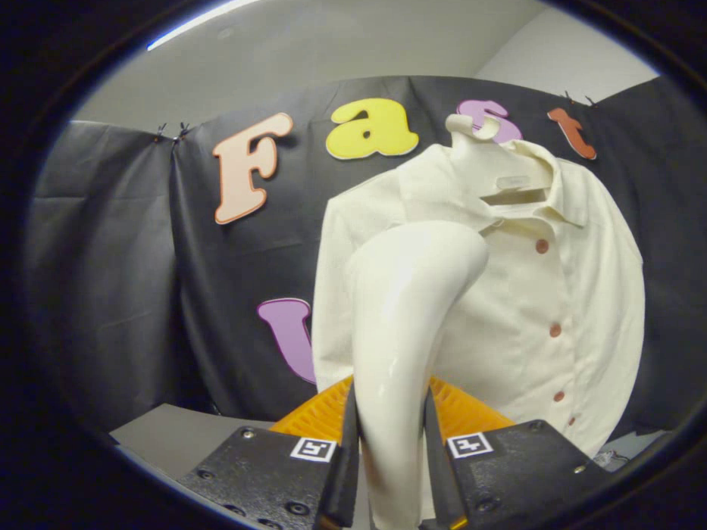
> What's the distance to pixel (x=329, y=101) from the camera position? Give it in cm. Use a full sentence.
The range from the camera to pixel (x=329, y=101) is 61.3 centimetres.
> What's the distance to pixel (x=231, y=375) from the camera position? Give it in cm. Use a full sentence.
The range from the camera to pixel (x=231, y=375) is 58.2 centimetres.
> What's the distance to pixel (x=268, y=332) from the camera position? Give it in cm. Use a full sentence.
The range from the camera to pixel (x=268, y=332) is 58.9 centimetres.
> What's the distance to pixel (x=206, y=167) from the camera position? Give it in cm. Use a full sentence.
The range from the camera to pixel (x=206, y=167) is 62.5 centimetres.
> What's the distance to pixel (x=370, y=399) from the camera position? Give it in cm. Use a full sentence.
The range from the camera to pixel (x=370, y=399) is 10.0 centimetres.
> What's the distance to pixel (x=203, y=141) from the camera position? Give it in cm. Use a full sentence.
The range from the camera to pixel (x=203, y=141) is 63.5 centimetres.
